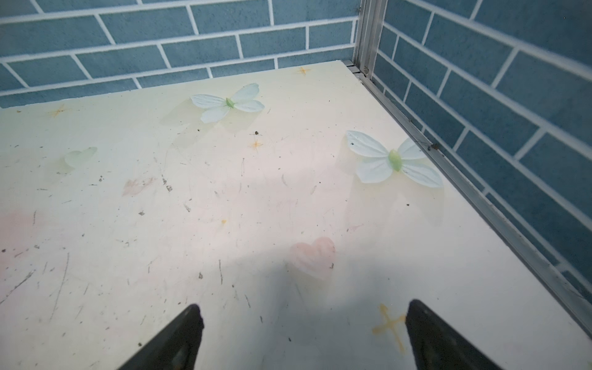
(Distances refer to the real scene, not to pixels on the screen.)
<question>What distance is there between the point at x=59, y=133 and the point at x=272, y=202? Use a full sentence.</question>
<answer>In the real scene, the point at x=59, y=133 and the point at x=272, y=202 are separated by 31 centimeters, point to point.</answer>
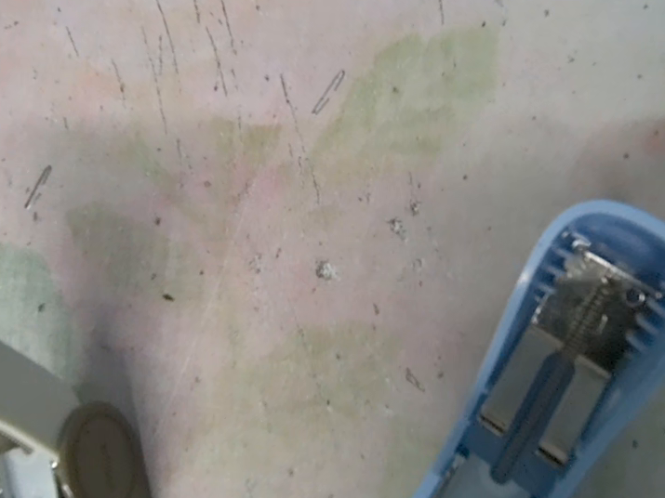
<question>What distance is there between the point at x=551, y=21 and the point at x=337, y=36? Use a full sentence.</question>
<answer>In the real scene, the point at x=551, y=21 and the point at x=337, y=36 are separated by 5 centimeters, point to point.</answer>
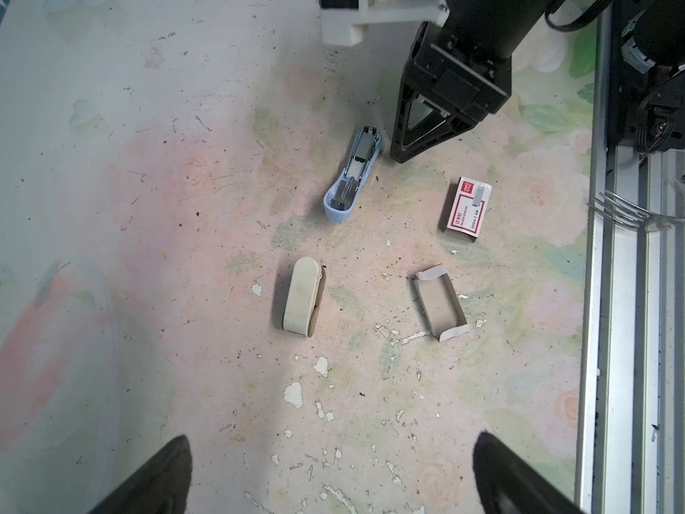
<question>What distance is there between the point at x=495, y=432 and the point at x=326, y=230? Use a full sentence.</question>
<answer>In the real scene, the point at x=495, y=432 and the point at x=326, y=230 are separated by 23 centimeters, point to point.</answer>
